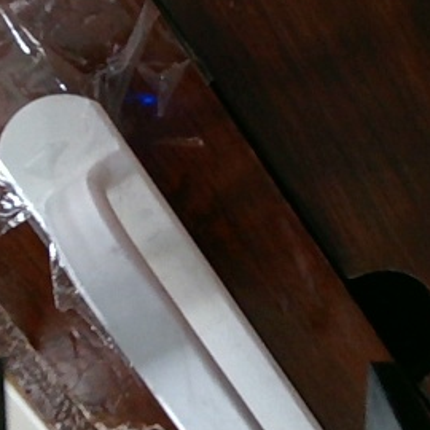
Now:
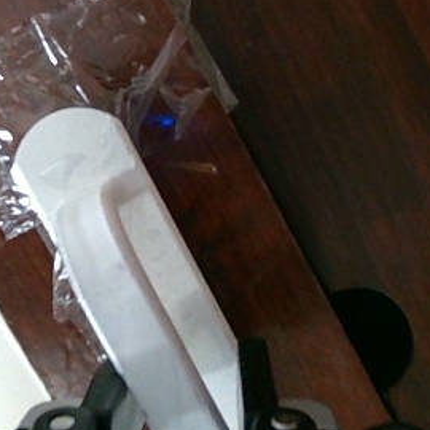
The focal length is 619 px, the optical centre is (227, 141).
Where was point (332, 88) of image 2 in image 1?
[331, 47]
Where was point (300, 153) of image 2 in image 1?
[301, 126]
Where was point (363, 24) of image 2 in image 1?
out of view
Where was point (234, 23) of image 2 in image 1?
out of view
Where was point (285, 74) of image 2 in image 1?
[276, 35]
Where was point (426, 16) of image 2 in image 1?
out of view
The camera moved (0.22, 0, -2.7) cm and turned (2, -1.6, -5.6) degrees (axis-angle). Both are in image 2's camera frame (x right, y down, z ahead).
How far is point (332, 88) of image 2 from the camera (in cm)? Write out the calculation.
In image 1: (331, 47)
Lens distortion: small
Corrected for the turn = (331, 47) rotated by (-2, 1.6, 5.6) degrees = (356, 80)
Disparity in x = 356 - 332 = 24 px
Pixels from centre = 356 - 227 = 129 px
Depth = (focal length * move right - pixels from centre * move ahead) / disparity = (619 * 0.22 - 129 * (-2.7)) / 24 = (136.18 - (-348.3)) / 24 = 484.48 / 24 = 20.2 cm
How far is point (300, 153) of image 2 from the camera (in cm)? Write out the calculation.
In image 1: (301, 126)
Lens distortion: small
Corrected for the turn = (301, 126) rotated by (-2, 1.6, 5.6) degrees = (319, 156)
Disparity in x = 319 - 300 = 19 px
Pixels from centre = 319 - 227 = 92 px
Depth = (focal length * move right - pixels from centre * move ahead) / disparity = (619 * 0.22 - 92 * (-2.7)) / 19 = (136.18 - (-248.4)) / 19 = 384.58 / 19 = 20.2 cm
